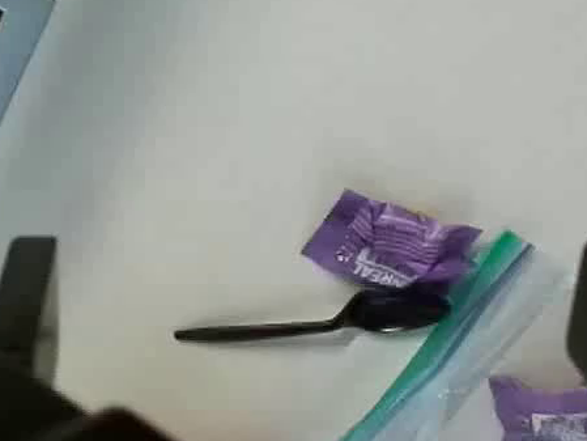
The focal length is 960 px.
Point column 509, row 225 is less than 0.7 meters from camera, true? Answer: yes
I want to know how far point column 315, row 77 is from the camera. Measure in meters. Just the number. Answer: 0.43
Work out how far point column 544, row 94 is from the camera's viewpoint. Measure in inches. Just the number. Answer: 17
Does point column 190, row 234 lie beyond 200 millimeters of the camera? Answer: yes
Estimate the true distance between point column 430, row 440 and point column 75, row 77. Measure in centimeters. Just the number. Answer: 28
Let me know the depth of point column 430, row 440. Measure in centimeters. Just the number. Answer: 55
